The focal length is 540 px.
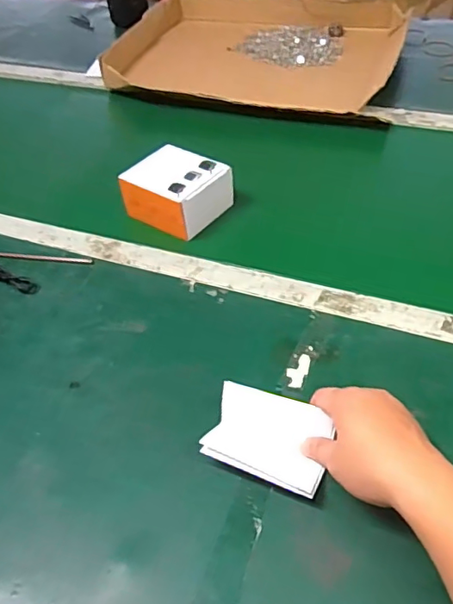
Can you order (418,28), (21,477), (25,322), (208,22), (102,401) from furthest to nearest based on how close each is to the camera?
(208,22)
(418,28)
(25,322)
(102,401)
(21,477)

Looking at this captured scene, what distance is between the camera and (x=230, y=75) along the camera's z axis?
1012 millimetres

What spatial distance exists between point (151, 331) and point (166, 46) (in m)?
0.759

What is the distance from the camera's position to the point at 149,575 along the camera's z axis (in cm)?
42.5

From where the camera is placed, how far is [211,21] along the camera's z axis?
1185 mm

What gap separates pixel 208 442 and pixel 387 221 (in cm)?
68.2

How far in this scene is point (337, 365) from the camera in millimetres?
535

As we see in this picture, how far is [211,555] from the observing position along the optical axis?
0.427 m

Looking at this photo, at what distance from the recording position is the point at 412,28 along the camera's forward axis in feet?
3.476

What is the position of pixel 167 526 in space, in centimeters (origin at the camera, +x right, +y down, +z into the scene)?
(-4.9, 18.6, 45.3)

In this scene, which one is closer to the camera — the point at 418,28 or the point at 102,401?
the point at 102,401

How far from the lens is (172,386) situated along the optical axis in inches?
21.58

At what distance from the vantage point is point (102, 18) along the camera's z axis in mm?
1269

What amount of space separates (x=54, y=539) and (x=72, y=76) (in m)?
0.908

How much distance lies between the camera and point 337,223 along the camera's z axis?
101.3cm

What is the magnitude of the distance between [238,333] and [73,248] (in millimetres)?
267

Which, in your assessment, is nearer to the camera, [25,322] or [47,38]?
[25,322]

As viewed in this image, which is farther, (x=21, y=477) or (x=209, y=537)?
(x=21, y=477)

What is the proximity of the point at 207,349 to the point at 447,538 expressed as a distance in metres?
0.300

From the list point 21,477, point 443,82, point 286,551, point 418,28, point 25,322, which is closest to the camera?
point 286,551

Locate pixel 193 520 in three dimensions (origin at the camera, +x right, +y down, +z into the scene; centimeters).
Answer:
(-2.7, 18.1, 45.0)

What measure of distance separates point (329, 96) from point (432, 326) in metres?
0.516

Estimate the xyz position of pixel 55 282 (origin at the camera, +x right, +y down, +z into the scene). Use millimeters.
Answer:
(-207, -24, 662)
